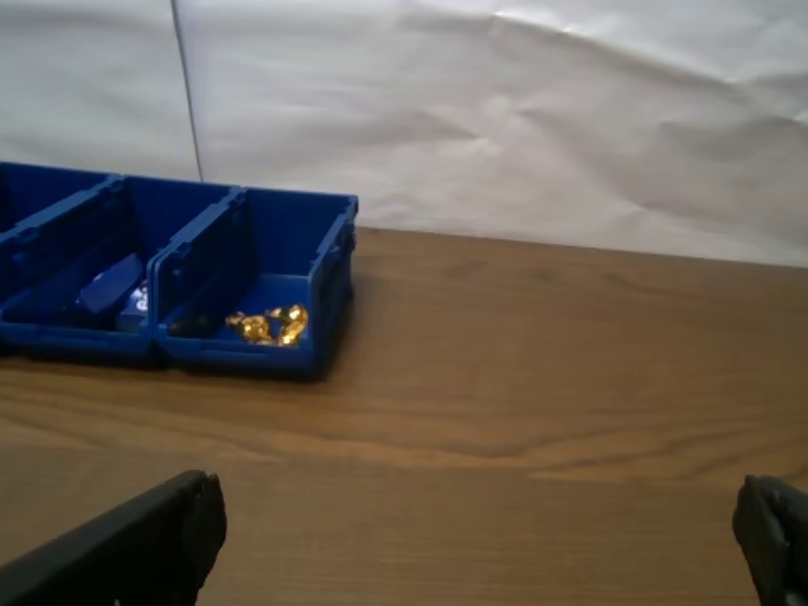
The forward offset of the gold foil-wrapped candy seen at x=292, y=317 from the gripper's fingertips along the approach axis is twenty-nine centimetres.
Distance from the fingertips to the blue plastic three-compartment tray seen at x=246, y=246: forty-one centimetres.
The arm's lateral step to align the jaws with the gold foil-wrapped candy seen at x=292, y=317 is fifteen centimetres left.
